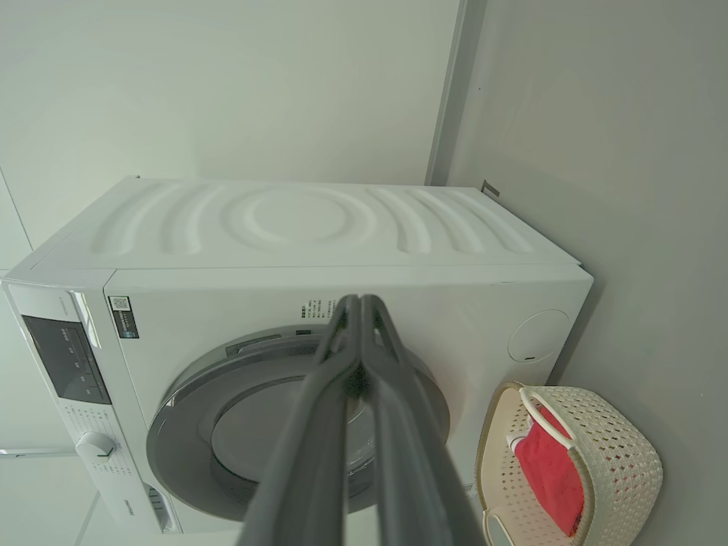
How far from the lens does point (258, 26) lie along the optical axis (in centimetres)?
71.9

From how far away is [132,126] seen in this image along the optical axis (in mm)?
746

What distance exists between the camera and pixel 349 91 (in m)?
0.80

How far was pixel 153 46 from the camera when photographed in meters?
0.70

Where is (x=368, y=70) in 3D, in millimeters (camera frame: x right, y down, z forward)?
(9, -411, 789)

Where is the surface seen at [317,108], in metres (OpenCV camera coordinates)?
(-0.099, -0.343, 0.802)

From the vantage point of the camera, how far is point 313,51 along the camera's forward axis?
2.473 ft

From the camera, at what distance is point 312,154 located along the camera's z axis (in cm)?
84.1

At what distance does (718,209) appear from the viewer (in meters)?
0.34

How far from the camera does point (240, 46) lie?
72.9 cm

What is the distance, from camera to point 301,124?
0.81 m

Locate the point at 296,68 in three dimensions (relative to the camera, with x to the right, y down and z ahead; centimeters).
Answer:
(-13.5, -40.6, 76.3)
